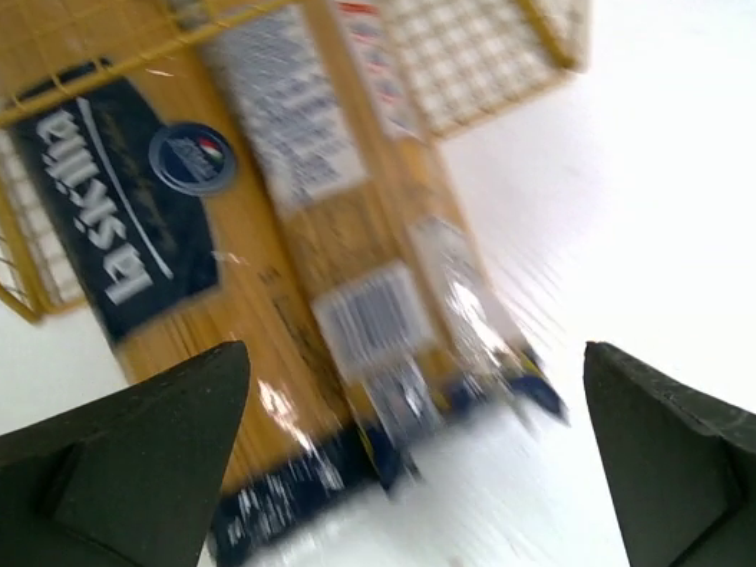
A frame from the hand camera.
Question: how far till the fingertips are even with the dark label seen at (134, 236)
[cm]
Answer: About 5.7 centimeters.

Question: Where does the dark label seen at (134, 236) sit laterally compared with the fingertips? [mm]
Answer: Left: 102 millimeters.

